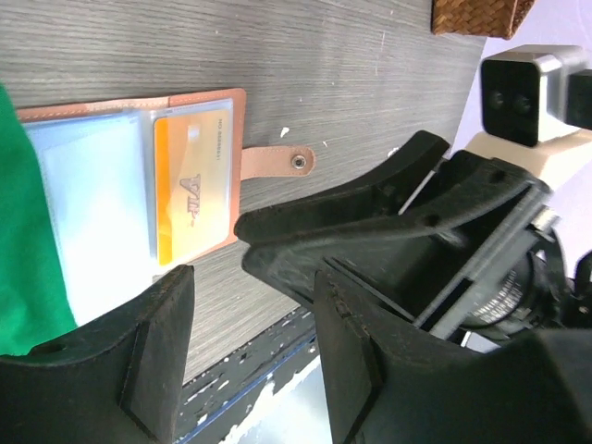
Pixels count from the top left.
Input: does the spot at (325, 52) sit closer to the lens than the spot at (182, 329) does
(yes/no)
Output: No.
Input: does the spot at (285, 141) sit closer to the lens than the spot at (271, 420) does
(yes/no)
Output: Yes.
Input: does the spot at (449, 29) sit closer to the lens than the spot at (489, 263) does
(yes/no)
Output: No.
